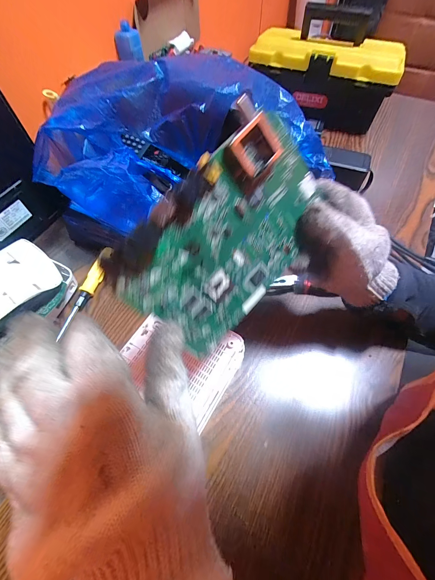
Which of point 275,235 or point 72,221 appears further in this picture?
point 72,221

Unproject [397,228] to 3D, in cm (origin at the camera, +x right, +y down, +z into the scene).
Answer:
(30.0, -10.4, 43.2)

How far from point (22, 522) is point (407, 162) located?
0.713 metres

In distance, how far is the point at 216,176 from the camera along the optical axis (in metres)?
0.167

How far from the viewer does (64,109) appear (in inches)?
12.01

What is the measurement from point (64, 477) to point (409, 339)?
0.377 metres

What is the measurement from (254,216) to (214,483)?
0.854 feet

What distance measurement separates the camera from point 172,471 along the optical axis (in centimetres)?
11.7

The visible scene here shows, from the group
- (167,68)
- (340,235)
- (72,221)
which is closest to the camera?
(340,235)

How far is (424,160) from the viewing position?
1.680 ft

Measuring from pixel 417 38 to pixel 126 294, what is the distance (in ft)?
3.642

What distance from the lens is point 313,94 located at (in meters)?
0.536

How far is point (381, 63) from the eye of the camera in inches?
17.66

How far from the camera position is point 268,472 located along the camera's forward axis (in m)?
0.264

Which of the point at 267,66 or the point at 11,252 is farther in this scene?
the point at 267,66

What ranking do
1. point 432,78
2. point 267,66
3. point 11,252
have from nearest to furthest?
point 11,252 < point 267,66 < point 432,78

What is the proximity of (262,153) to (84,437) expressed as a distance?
0.642ft

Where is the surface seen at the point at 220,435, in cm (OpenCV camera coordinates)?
(0.3, 15.9, 28.2)

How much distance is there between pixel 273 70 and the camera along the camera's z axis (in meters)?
0.527

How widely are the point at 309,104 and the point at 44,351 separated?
683mm

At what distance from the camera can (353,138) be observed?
1.783ft

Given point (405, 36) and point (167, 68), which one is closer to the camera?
point (167, 68)

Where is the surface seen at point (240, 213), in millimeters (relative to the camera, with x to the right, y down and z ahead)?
(17, -56, 187)
